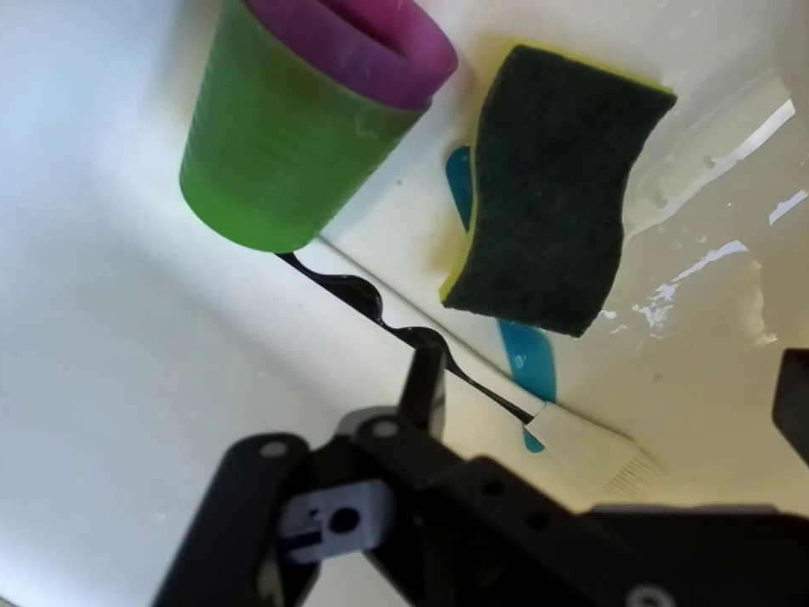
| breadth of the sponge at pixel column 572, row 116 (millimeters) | 68 |
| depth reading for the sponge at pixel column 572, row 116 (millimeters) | 249 |
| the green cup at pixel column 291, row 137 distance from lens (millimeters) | 207 |
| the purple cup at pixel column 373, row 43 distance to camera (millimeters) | 186 |
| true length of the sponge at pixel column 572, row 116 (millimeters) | 115 |
